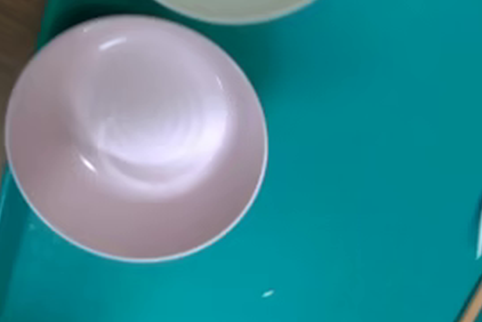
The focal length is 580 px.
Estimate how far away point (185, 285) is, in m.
0.343
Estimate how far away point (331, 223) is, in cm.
33.1
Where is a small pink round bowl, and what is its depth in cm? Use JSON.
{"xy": [134, 114], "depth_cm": 30.4}
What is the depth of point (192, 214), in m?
0.298
